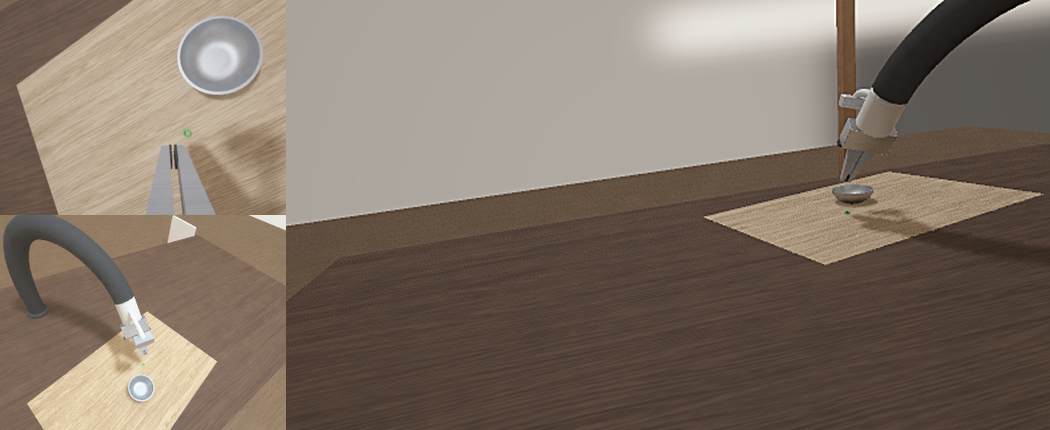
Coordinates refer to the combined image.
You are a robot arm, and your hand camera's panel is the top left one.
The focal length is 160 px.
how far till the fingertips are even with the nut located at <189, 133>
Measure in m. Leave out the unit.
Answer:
0.058
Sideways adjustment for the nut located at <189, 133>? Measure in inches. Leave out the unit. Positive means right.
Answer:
1.1
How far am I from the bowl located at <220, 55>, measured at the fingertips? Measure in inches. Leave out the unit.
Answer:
5.4
